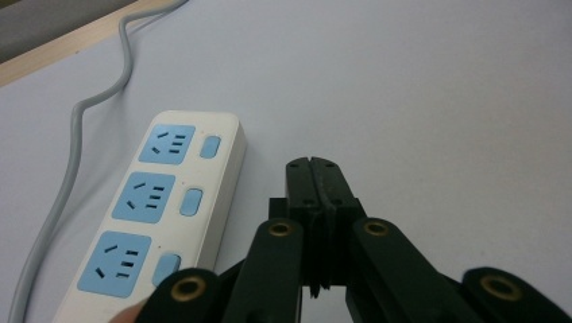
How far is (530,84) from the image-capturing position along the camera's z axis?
0.797ft

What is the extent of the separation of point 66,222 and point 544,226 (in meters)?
0.328

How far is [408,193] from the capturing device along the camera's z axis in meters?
0.203

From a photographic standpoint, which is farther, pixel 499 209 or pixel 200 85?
pixel 200 85

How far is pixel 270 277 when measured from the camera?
2.24 inches

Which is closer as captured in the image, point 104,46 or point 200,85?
point 200,85

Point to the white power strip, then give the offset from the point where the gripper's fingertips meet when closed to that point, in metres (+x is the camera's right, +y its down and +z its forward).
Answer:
[151,216], offset (-0.093, 0.026, 0.068)

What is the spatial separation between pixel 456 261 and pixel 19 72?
0.482m

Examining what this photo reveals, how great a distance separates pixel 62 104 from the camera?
0.952 ft

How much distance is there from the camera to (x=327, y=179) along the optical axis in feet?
0.318

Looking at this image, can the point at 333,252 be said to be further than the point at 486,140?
No

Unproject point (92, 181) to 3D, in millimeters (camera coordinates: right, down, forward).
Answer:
(-157, 16, 236)

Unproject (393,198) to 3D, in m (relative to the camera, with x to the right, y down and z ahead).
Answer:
(0.074, 0.025, 0.202)

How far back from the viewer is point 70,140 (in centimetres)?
23.7

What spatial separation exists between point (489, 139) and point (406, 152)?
0.207ft

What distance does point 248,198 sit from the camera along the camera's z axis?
0.214 meters

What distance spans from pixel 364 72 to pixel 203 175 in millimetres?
175

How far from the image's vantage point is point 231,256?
192 mm
